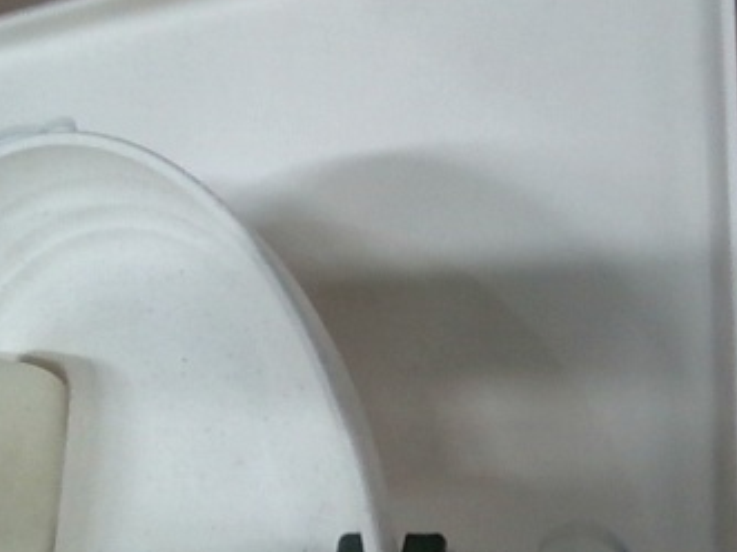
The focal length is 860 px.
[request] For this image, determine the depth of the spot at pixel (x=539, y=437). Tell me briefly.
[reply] The depth is 21.1cm.
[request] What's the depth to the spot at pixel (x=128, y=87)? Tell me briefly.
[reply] Depth: 28.6cm.
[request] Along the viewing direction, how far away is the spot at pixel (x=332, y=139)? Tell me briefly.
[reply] Estimated at 24.3cm.
